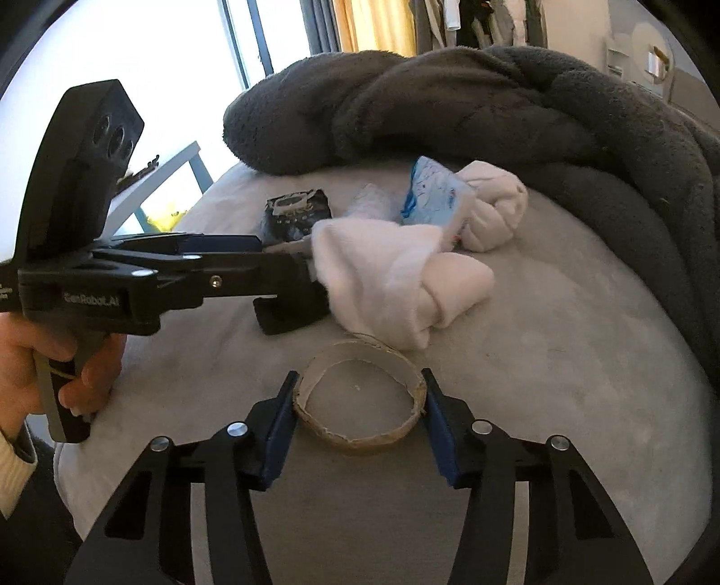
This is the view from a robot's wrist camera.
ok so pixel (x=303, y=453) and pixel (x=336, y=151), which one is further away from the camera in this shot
Pixel (x=336, y=151), it's more distant.

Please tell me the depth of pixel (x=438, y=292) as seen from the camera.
That's 0.115 m.

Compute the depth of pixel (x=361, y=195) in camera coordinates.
Depth: 0.205 m.

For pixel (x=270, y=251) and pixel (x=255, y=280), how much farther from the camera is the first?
About 0.080 m further away.

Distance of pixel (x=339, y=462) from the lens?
Its depth is about 0.098 m.

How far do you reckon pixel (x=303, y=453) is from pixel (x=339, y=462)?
Roughly 0.016 m.

